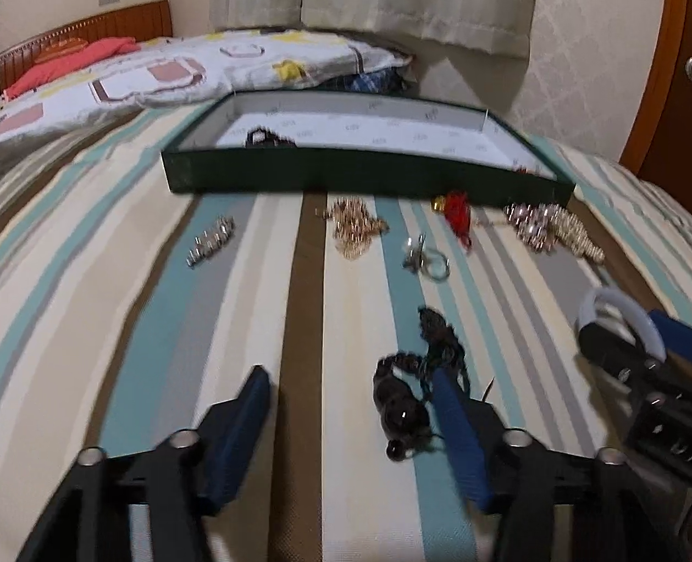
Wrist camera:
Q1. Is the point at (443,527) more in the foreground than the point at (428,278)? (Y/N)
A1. Y

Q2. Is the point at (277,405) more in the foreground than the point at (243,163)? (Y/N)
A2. Y

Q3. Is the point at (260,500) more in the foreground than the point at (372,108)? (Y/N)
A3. Y

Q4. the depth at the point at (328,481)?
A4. About 10.1 cm from the camera.

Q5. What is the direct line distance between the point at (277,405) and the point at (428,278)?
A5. 10.5 cm or so.

